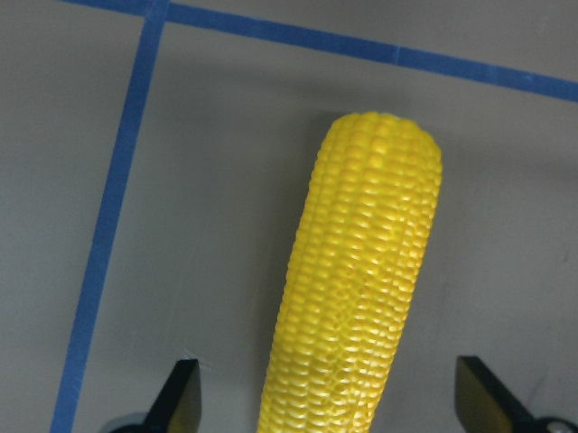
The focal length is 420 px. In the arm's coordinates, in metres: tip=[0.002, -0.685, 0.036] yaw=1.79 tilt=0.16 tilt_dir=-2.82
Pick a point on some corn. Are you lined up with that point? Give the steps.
Corn: at (376, 178)
Spot straight below the gripper: (323, 367)
Error right in the picture: about 0.019 m
Error up in the picture: about 0.072 m
Picture right, in the arm's axes = (cos(yaw), sin(yaw)) = (cos(1.79), sin(1.79)) = (-0.217, 0.976)
Picture up, in the arm's axes = (-sin(yaw), cos(yaw)) = (-0.976, -0.217)
Move = error right * picture right + error up * picture up = 0.019 * (-0.217, 0.976) + 0.072 * (-0.976, -0.217) = (-0.074, 0.003) m
New position = tip + move = (0.002, -0.685) + (-0.074, 0.003) = (-0.072, -0.682) m
Distance to move = sqrt((-0.074)^2 + 0.003^2) = 0.074 m
Lined up (within 0.02 m)? 0.074 >= 0.02, so no
